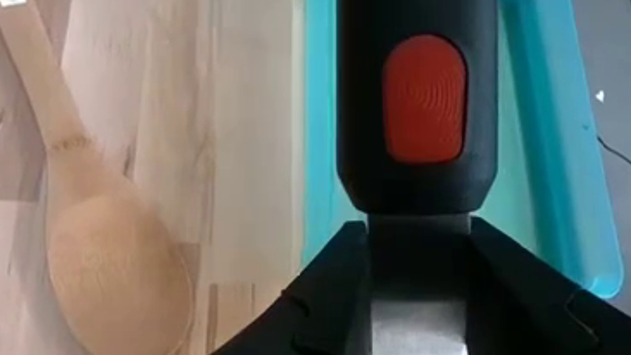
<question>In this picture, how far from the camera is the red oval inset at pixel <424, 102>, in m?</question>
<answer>0.085 m</answer>
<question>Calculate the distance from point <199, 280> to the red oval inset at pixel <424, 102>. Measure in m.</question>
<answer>0.252 m</answer>
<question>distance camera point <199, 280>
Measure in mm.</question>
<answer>314 mm</answer>
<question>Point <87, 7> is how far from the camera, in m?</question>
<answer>0.340 m</answer>
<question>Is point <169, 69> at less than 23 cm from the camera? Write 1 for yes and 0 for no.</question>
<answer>0</answer>
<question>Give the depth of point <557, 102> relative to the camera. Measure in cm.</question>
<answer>37.8 cm</answer>
